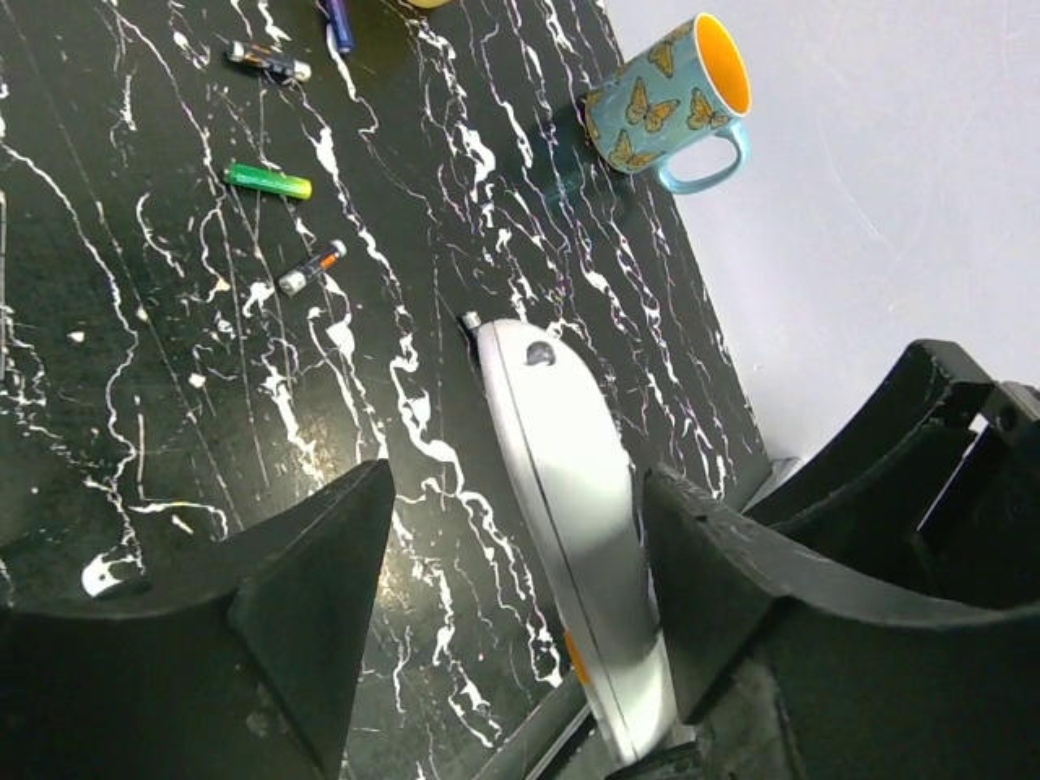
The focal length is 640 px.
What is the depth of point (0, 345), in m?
0.241
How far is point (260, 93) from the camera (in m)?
0.338
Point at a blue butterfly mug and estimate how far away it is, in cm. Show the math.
Location: (684, 93)
Opposite edges: (610, 164), (747, 73)
Span in pixels = sqrt((747 - 610)**2 + (164 - 73)**2) = 164 px
Physical span ~ 13.4 cm
Depth = focal length * physical span / span in pixels = 640 * 13.4 / 164 = 52.3 cm
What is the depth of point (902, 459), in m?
0.148
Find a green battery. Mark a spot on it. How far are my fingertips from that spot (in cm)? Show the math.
Where the fingertips would meet: at (514, 478), depth ~ 14.9 cm
Green battery: at (239, 174), depth ~ 31.2 cm
Forward = object depth - fingertip depth = 31.2 - 14.9 = 16.3 cm
Right of the fingertips ~ -13.8 cm
Down from the fingertips ~ -12.9 cm
Total distance = sqrt(forward**2 + right**2 + down**2) = sqrt(16.3**2 + (-13.8)**2 + (-12.9)**2) = 25.0 cm
